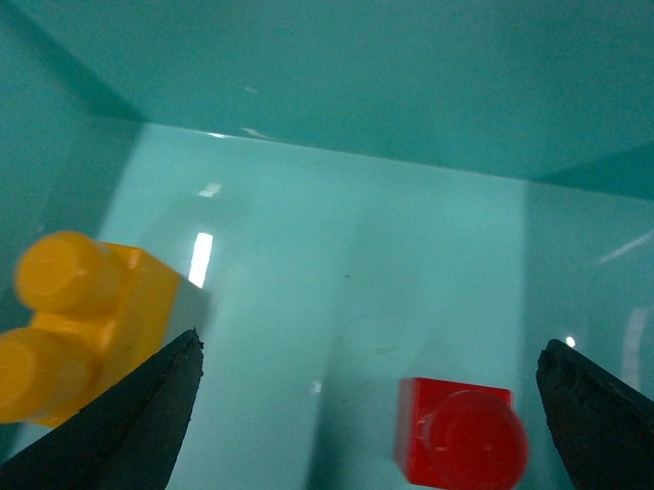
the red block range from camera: 4 inches
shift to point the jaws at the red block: Right 1 inch and down 1 inch
